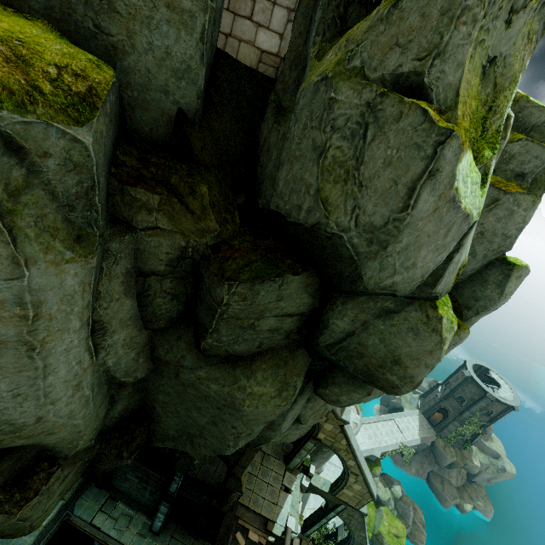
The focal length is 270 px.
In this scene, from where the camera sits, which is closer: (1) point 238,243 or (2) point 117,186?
(2) point 117,186

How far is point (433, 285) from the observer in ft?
11.4

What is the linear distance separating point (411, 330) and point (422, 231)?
1.90 meters

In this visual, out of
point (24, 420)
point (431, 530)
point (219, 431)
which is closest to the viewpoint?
point (24, 420)

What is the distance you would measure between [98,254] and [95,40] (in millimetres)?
2304

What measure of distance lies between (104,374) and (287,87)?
17.3 ft

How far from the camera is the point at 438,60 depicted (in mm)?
2258

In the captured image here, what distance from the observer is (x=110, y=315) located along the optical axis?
368 centimetres

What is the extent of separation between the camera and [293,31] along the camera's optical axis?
3920 mm

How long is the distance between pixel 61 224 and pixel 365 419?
41467 mm

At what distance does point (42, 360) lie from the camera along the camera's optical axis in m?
2.93

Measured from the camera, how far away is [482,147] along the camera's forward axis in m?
3.13

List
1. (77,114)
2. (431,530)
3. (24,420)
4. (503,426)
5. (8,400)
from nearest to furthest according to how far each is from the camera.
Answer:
(77,114) → (8,400) → (24,420) → (431,530) → (503,426)

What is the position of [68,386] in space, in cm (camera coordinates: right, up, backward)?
(-259, -144, -346)

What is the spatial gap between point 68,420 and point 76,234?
2.82 meters

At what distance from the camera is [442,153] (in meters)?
2.31

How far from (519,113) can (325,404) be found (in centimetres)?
981

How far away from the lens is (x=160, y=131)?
369 cm

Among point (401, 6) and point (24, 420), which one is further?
point (24, 420)

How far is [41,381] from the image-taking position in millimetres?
3064

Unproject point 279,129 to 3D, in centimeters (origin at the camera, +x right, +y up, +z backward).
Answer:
(11, 209, -399)

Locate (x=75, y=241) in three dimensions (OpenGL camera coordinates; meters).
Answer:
(-1.98, 0.31, -2.74)

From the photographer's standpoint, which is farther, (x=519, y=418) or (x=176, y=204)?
(x=519, y=418)
